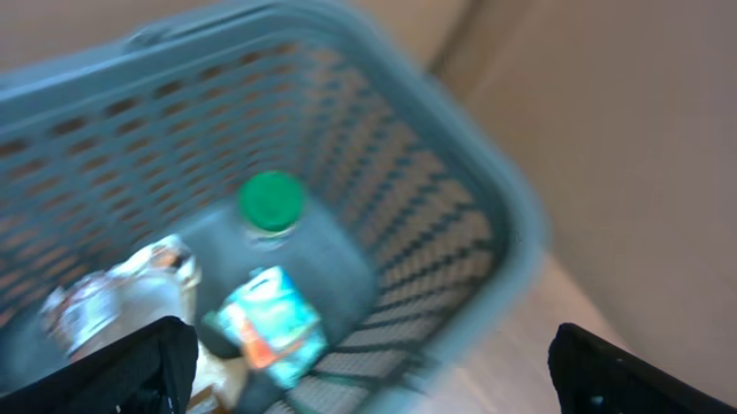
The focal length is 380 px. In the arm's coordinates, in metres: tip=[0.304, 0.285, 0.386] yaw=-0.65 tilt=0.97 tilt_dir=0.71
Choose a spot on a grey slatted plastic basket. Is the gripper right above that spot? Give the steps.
Grey slatted plastic basket: at (257, 86)
Going straight down, the gripper lands at: (267, 385)
Error right in the picture ≈ -0.053 m
Error up in the picture ≈ 0.242 m
Picture right, in the arm's axes = (cos(yaw), sin(yaw)) = (cos(-0.65), sin(-0.65)) = (0.796, -0.605)
Picture up, in the arm's axes = (-sin(yaw), cos(yaw)) = (0.605, 0.796)
Move = error right · picture right + error up · picture up = -0.053 · (0.796, -0.605) + 0.242 · (0.605, 0.796) = (0.104, 0.225) m
Goal = tip + move = (0.304, 0.285) + (0.104, 0.225) = (0.408, 0.510) m
Distance to move = √(0.104² + 0.225²) = 0.248 m
Lined up (within 0.02 m)? 0.248 ≥ 0.02, so no
